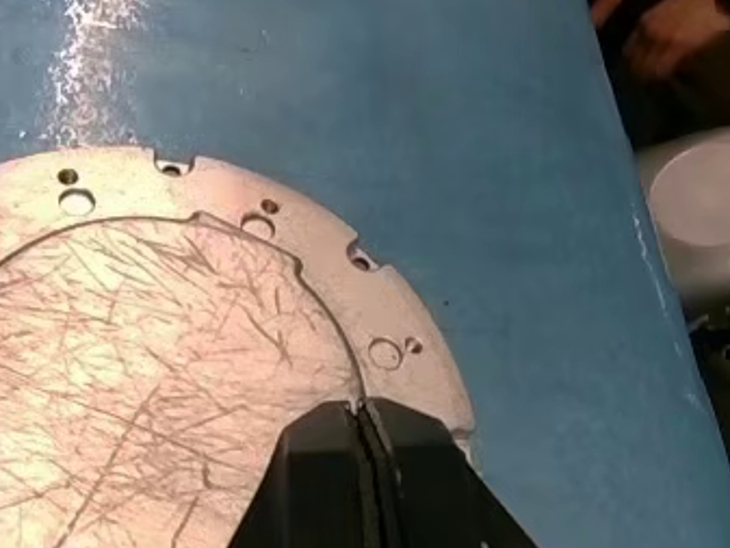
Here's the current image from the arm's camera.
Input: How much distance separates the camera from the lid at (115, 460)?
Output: 97 mm or so.
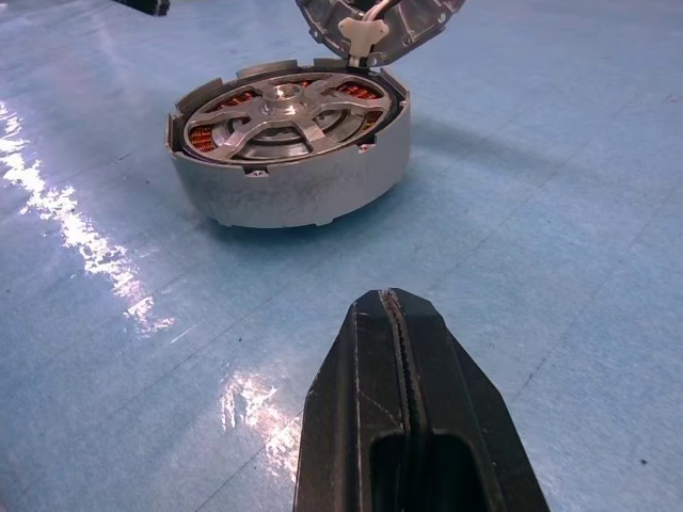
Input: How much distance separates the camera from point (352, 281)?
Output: 143 mm or so.
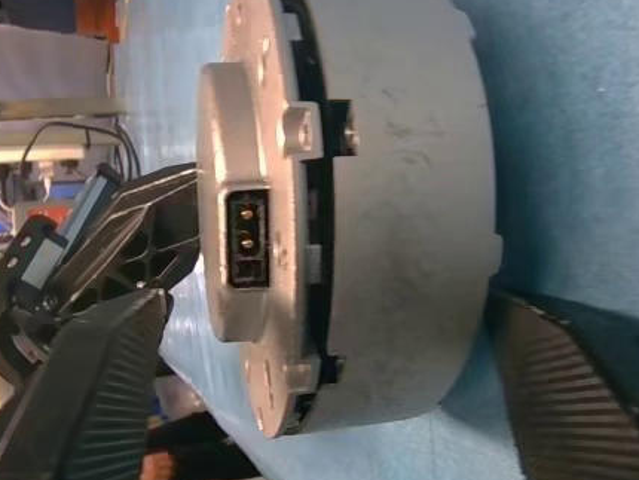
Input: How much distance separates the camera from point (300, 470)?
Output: 232 mm or so.
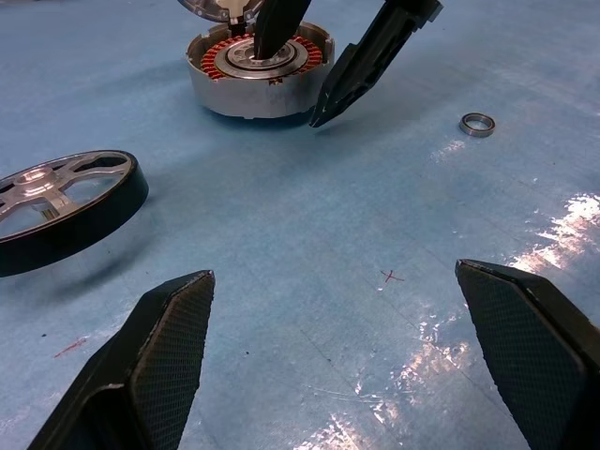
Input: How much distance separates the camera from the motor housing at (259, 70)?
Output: 229 mm or so.
